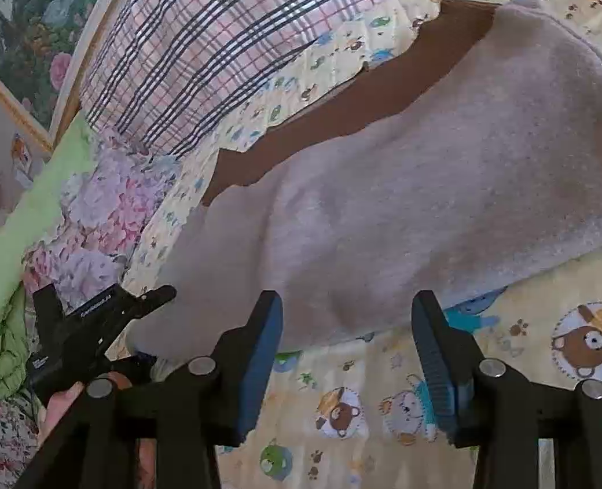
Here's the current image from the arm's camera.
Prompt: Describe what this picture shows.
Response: A greyish-brown piece of fabric with a darker brown edge lies on a bed with a cartoon-animal sheet, with plaid and floral bedding behind it and black grippers in the foreground.

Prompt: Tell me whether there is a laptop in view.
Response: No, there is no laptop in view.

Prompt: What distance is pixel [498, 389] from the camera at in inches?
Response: 2.6

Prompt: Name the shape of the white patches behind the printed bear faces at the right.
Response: Round, like circles.

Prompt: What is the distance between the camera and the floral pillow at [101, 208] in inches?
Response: 27.8

